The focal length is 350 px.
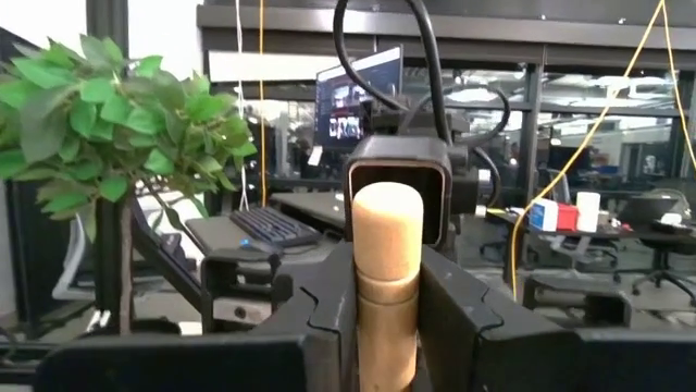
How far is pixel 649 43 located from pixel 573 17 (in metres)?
0.77

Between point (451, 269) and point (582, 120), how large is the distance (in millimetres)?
4085

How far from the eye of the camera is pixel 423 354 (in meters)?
0.09

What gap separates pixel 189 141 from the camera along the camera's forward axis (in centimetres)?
33.5

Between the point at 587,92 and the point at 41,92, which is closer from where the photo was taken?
the point at 41,92

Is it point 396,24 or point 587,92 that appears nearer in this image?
point 396,24

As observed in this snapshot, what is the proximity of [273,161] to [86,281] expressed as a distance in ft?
6.78

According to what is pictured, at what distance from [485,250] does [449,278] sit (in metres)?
3.68

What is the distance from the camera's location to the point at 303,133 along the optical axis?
3446 mm

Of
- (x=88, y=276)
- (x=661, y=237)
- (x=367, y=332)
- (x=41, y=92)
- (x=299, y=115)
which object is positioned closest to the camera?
(x=367, y=332)

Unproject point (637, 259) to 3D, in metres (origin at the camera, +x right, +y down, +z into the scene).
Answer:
(2.755, 0.622, 3.389)

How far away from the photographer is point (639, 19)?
324.3 cm

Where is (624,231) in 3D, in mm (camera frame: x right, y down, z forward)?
(1626, 214, 2098)

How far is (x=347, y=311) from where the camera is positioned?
7.0cm

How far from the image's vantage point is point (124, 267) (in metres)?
0.39

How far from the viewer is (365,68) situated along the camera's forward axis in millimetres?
1129

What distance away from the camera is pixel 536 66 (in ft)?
11.10

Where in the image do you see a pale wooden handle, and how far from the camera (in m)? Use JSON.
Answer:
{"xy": [388, 273], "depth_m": 0.084}
